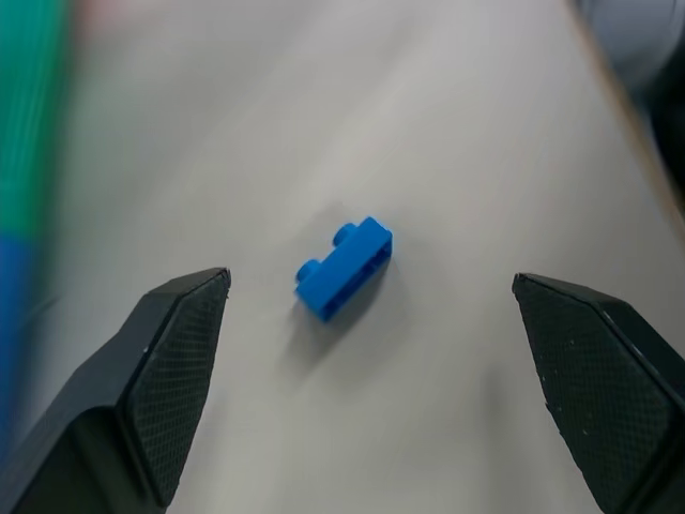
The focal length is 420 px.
Who is nearer to the camera, the point at (678, 458) or the studded blue block at (344, 268)? The point at (678, 458)
What's the distance to the point at (322, 308) from the camera position? 12.6 cm
Nearer to camera: the point at (543, 327), or the point at (121, 334)? The point at (121, 334)
How far is it from the studded blue block at (344, 268) over to the point at (620, 458)? 8.1 cm
Depth-wise, the point at (277, 379) or the point at (533, 277): which comes first? The point at (533, 277)
Looking at this photo, what's the depth of the point at (620, 458)? 6.6 cm
